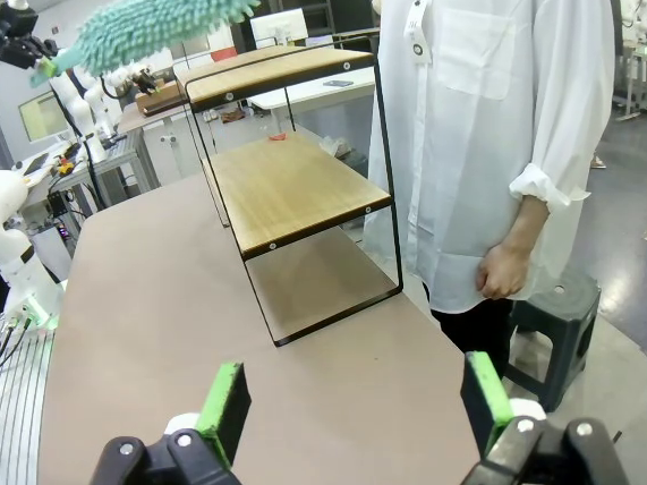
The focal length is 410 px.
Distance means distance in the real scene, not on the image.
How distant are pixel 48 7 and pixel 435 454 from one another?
6786 millimetres

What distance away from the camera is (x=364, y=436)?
16.26 inches

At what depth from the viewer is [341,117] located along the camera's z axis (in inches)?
160.86

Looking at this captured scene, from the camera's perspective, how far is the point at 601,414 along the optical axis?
101.8cm

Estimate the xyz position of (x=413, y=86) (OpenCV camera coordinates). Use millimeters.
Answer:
(161, -284, 695)

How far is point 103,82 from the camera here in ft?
6.982

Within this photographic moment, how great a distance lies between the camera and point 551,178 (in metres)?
0.555

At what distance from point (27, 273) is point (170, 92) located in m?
1.830

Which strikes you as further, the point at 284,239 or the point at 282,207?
the point at 282,207

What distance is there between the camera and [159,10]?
1.464ft

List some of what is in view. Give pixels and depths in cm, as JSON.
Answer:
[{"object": "dark stool", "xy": [554, 308], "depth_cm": 101.1}, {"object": "shelf", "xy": [299, 178], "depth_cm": 61.6}]

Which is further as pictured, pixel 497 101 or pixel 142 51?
pixel 497 101

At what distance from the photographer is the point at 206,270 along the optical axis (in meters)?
0.745

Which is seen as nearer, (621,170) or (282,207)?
(282,207)

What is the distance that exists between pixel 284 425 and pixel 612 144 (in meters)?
3.349

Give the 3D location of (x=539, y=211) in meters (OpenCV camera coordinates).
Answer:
(0.351, -0.052, 0.598)

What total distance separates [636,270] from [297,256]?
5.496ft

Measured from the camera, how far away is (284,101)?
1.841m
